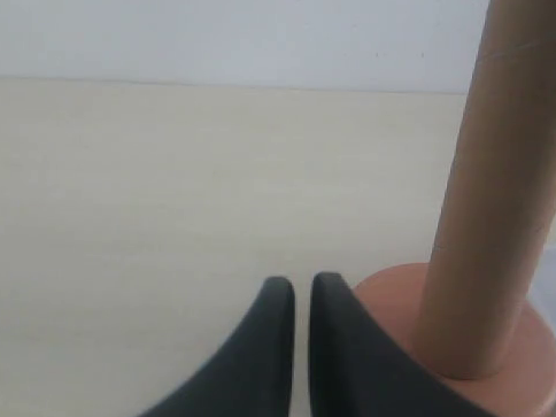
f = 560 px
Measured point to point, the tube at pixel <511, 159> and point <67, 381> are twenty-seven centimetres apart.
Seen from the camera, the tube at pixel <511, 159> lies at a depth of twenty-three centimetres.
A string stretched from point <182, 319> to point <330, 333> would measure thirty centimetres.
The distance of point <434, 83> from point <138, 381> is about fifty-one centimetres.
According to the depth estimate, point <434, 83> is sixty-eight centimetres from the camera.
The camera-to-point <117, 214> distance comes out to forty-eight centimetres.
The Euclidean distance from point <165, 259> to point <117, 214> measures eight centimetres.
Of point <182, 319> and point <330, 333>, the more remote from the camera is point <182, 319>.
